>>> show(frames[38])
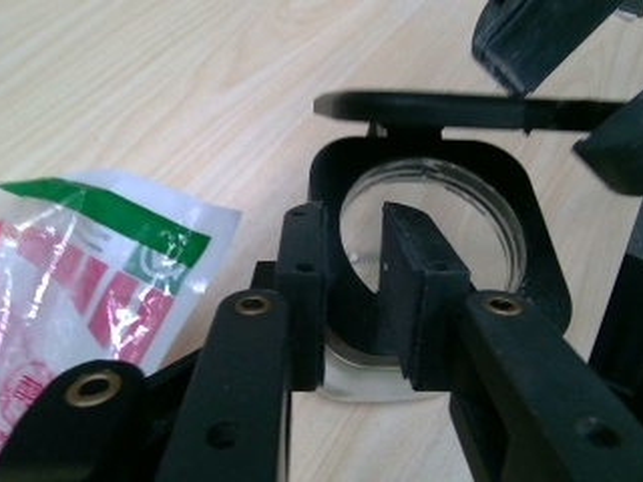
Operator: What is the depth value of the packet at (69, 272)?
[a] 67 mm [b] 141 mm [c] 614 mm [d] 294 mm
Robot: [b]
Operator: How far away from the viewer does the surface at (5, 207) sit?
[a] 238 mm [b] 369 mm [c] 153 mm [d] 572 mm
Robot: [c]
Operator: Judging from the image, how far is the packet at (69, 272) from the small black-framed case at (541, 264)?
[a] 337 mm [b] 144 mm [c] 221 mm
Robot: [b]
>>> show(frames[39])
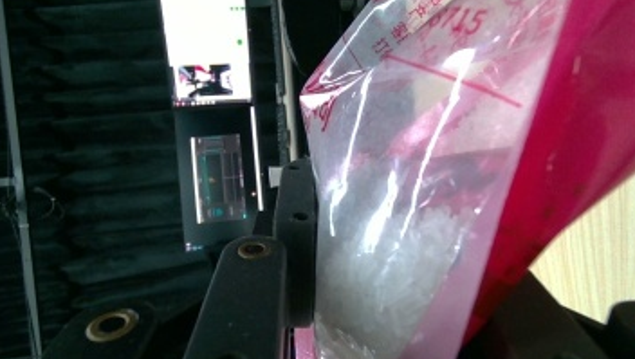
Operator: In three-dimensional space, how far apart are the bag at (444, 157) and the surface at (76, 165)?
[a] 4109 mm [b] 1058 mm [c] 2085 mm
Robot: [c]
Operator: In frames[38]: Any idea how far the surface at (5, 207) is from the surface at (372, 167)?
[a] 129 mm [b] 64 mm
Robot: [a]
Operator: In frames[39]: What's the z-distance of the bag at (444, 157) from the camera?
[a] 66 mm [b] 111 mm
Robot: [a]
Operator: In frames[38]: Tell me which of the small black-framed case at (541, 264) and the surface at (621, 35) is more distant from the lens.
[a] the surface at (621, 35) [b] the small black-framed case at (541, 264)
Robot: [a]
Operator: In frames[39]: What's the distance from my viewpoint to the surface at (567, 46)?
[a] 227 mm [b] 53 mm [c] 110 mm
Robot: [b]
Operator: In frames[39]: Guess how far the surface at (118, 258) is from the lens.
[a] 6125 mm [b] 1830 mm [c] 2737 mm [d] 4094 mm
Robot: [b]
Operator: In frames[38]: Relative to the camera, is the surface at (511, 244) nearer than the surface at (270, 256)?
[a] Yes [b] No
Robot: [a]
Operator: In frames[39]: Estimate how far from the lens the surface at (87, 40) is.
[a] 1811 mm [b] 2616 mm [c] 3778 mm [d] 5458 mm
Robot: [a]
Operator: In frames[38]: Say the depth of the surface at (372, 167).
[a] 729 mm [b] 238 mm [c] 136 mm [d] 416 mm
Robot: [c]
